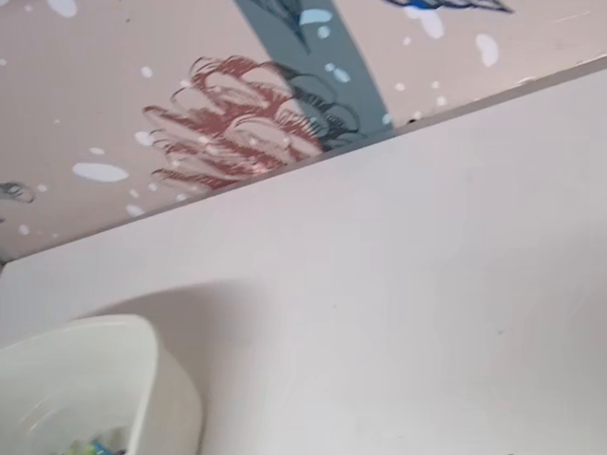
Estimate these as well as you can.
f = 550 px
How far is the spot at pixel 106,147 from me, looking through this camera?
About 741 mm.
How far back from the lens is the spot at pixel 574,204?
The depth is 380 mm.
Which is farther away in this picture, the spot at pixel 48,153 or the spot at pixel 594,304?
The spot at pixel 48,153 is the more distant one.
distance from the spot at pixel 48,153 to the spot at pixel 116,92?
Around 158 mm, point to point.
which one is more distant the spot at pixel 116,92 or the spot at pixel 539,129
Probably the spot at pixel 116,92.
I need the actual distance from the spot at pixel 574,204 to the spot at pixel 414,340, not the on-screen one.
Around 151 mm, point to point.
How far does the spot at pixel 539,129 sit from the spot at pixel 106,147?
Estimated: 521 mm.
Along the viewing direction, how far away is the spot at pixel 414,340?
387 mm, roughly.
